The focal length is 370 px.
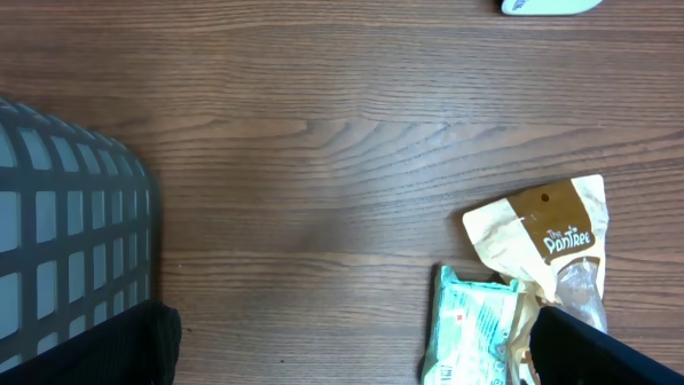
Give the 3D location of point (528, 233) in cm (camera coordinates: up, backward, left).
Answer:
(-3.4, -30.5, -15.5)

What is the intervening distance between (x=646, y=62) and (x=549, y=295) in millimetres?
246

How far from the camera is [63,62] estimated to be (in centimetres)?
34.0

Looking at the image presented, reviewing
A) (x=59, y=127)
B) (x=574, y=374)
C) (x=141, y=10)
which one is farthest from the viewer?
(x=141, y=10)

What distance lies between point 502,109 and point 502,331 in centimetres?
20.2

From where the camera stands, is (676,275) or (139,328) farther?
(676,275)

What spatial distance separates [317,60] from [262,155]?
10.1 centimetres

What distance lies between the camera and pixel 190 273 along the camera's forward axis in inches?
13.70

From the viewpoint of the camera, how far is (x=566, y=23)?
13.58 inches

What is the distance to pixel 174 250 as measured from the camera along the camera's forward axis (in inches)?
13.66

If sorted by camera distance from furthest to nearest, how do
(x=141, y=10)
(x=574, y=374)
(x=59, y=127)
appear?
(x=141, y=10) → (x=59, y=127) → (x=574, y=374)

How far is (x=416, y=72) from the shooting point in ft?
1.131

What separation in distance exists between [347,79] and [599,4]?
252mm

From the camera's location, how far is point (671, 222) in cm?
35.3

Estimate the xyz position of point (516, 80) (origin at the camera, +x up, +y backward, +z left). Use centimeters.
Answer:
(10.6, -34.6, -16.5)

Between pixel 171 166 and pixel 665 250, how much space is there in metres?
0.480

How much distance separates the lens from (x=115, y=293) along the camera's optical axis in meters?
0.245

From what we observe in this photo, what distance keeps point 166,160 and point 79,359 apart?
0.306 meters

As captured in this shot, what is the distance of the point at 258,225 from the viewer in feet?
1.139

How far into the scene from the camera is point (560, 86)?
0.347 m

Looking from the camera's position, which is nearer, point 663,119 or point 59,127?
point 59,127

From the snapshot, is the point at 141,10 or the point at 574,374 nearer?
the point at 574,374

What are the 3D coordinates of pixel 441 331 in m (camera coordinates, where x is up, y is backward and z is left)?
(-0.124, -0.328, -0.088)
